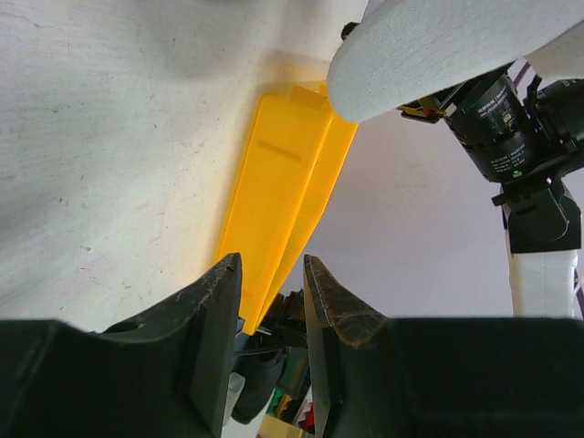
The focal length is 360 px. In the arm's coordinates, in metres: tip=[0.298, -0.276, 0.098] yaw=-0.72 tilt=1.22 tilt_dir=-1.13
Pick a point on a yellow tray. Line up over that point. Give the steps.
Yellow tray: pixel (298, 141)
Where the gripper would land: (107, 197)
Gap right in the image ≈ 0.113 m
Gap up in the image ≈ -0.103 m, ignoring height (the point only appears above the landing spot because of the viewpoint)
Image right, in the arm's axes = (cos(yaw), sin(yaw)) = (cos(-0.72), sin(-0.72)) = (0.752, -0.659)
Image up, in the arm's axes = (-sin(yaw), cos(yaw)) = (0.659, 0.752)
Move = gap right × image right + gap up × image up = 0.113 × (0.752, -0.659) + (-0.103) × (0.659, 0.752) = (0.017, -0.152) m
New position = tip + move = (0.298, -0.276) + (0.017, -0.152) = (0.315, -0.428) m
Distance to move = √(0.017² + (-0.152)²) = 0.153 m
Lined up to begin with (within 0.02 m)? 0.153 ≥ 0.02, so no
